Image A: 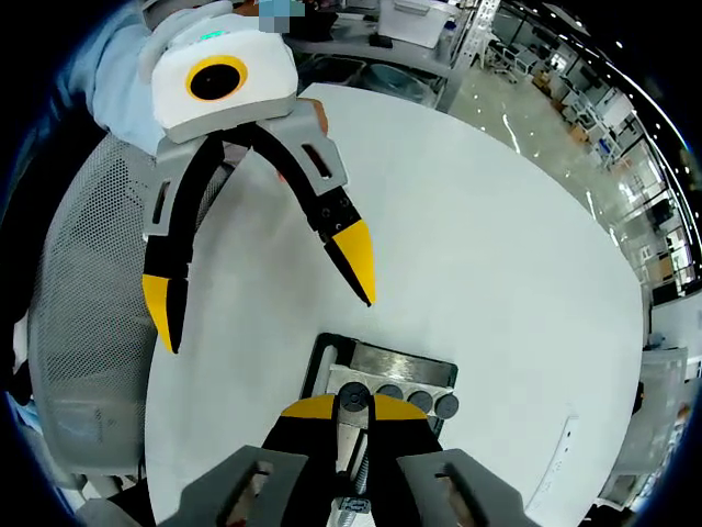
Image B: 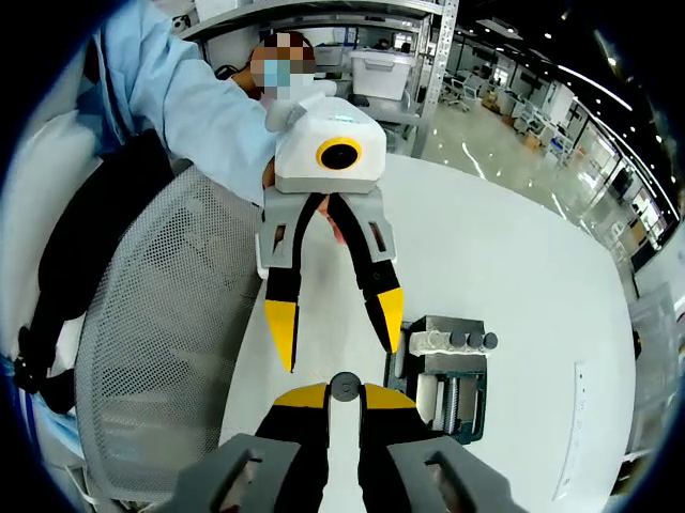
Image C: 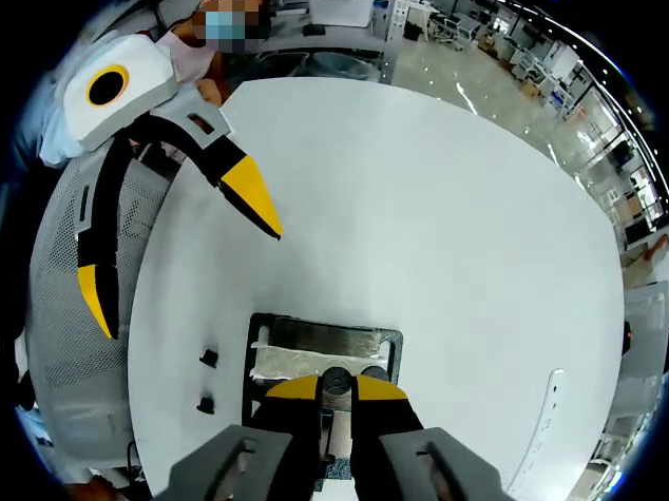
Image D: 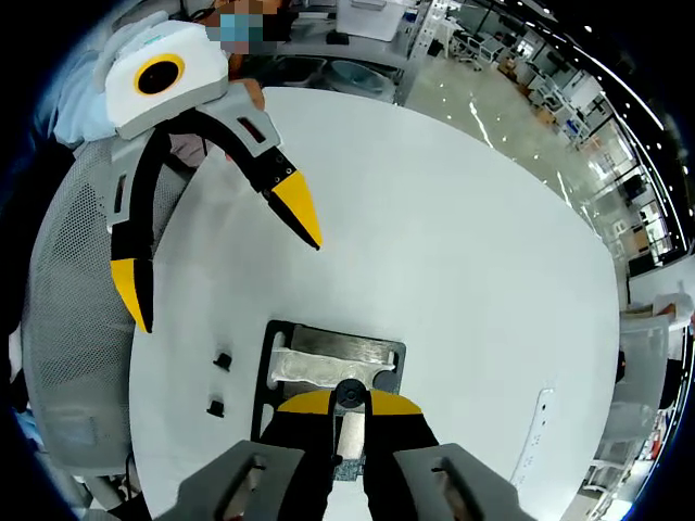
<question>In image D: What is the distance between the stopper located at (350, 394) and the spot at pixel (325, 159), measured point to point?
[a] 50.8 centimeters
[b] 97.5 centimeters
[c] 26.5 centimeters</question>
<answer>[c]</answer>
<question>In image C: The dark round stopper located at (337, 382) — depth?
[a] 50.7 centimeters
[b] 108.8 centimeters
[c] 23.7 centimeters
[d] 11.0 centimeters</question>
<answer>[d]</answer>
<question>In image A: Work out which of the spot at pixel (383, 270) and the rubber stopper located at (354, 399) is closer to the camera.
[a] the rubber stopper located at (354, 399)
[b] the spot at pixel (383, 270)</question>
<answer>[a]</answer>
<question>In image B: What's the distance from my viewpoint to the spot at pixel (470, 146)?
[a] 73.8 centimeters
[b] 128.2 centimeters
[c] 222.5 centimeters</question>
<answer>[c]</answer>
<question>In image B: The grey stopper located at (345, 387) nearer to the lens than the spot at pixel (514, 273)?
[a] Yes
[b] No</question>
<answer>[a]</answer>
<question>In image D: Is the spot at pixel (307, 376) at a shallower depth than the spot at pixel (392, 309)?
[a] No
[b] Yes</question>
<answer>[b]</answer>
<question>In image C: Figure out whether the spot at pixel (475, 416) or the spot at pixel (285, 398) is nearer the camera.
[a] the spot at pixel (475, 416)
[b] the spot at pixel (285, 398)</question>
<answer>[b]</answer>
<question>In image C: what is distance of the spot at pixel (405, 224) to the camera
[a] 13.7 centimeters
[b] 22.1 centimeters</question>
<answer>[b]</answer>
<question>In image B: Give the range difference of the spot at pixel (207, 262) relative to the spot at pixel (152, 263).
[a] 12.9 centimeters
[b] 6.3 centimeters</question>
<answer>[b]</answer>
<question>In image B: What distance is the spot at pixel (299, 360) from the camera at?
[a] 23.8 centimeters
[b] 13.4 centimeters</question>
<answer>[a]</answer>
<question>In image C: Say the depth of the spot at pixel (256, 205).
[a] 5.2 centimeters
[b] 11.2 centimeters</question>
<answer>[b]</answer>
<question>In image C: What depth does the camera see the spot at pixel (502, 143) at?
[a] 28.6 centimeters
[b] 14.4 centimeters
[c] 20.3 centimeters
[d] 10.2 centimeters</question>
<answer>[a]</answer>
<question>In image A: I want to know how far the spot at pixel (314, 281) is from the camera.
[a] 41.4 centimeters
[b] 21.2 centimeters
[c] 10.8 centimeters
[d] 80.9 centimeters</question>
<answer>[b]</answer>
